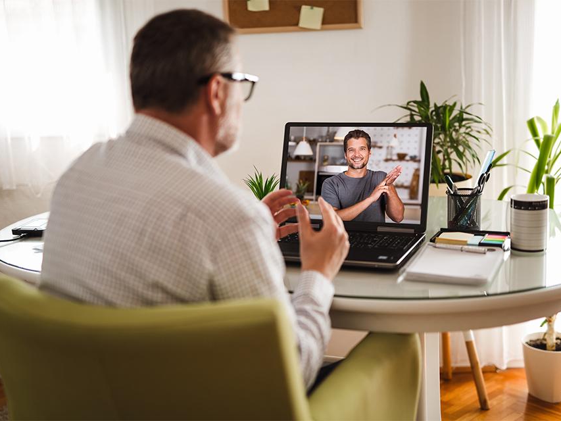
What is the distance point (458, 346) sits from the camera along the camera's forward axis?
282 centimetres

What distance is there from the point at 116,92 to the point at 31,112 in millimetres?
380

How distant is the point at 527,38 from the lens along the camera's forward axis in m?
2.55

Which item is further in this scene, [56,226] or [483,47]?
[483,47]

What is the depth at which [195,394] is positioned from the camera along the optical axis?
0.85m

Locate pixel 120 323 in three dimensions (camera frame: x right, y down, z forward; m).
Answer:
(-0.20, 0.14, 0.80)

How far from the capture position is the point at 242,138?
3.02 m

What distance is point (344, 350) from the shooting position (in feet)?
8.89

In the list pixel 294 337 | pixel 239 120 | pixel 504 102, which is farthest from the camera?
pixel 504 102

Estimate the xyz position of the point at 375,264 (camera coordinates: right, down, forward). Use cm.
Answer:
(20, 11, 131)

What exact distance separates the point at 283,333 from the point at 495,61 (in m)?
2.14

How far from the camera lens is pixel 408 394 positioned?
128 centimetres

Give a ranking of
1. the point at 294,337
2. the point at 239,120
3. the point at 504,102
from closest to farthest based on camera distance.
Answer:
the point at 294,337
the point at 239,120
the point at 504,102

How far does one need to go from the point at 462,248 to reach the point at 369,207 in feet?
0.96

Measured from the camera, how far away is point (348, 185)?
1.65 metres

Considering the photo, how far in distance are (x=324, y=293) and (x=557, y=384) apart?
5.69 feet

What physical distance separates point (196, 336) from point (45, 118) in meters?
2.35

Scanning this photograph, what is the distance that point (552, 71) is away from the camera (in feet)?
8.54

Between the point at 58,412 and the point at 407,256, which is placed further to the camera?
the point at 407,256

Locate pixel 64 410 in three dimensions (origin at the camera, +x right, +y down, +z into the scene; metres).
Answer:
(-0.33, 0.30, 0.95)

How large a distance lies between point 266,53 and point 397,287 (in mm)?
1936

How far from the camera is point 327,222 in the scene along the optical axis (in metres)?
1.21

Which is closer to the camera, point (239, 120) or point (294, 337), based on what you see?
point (294, 337)
